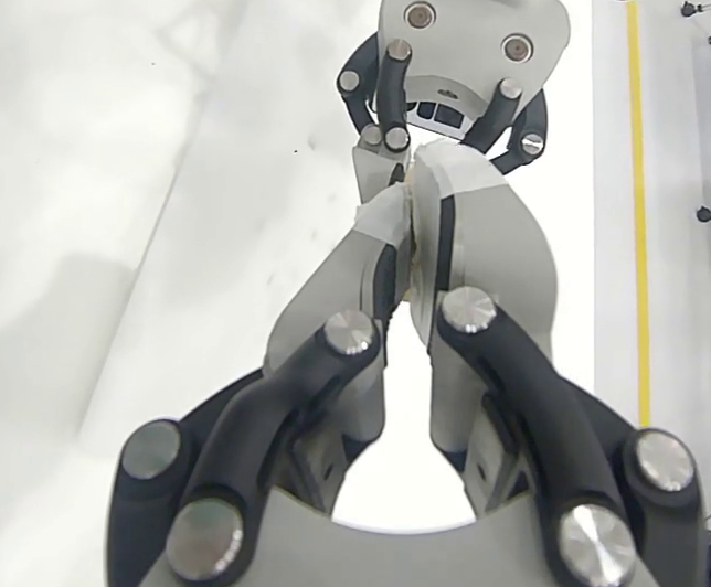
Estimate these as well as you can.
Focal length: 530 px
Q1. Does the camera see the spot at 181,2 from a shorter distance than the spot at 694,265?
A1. Yes

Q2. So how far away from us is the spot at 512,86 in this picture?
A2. Estimated at 185 millimetres.

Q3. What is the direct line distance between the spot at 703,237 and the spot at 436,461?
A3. Best guess: 2569 millimetres.

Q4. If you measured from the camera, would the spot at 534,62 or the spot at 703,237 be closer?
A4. The spot at 534,62 is in front.

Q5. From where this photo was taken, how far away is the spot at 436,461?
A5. The spot at 436,461 sits about 441 millimetres away.

